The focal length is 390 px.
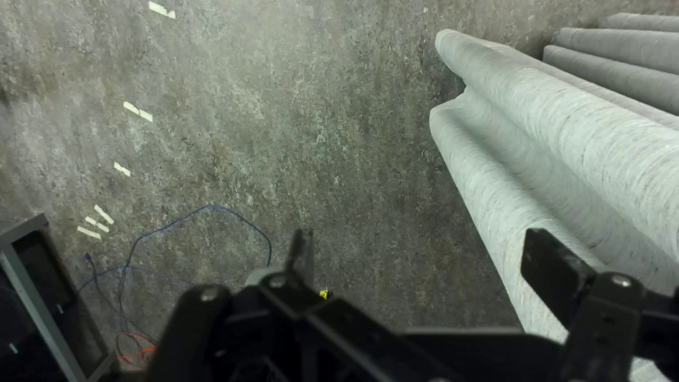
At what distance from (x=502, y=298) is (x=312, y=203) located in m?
0.825

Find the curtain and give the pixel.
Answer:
(530, 175)

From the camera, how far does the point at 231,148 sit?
1.485 m

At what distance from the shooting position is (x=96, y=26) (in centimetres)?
139.9

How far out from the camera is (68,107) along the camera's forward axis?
5.054ft

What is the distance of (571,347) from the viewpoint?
0.080m

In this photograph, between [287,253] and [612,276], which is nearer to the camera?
[612,276]

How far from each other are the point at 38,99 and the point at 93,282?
34.16 inches

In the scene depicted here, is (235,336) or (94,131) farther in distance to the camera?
(94,131)

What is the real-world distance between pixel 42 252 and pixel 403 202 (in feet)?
5.520

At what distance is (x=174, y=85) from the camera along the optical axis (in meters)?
1.430

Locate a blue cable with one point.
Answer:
[211, 206]

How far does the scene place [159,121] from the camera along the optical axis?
1.493 meters

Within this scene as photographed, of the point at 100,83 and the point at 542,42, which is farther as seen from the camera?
the point at 100,83

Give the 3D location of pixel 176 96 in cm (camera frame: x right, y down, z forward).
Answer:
(-60.9, -35.6, 144.4)

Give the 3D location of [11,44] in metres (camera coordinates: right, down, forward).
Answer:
(-1.251, -0.562, 1.480)

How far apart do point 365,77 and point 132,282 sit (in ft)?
4.705

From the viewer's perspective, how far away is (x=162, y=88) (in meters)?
1.443

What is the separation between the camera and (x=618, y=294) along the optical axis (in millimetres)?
108
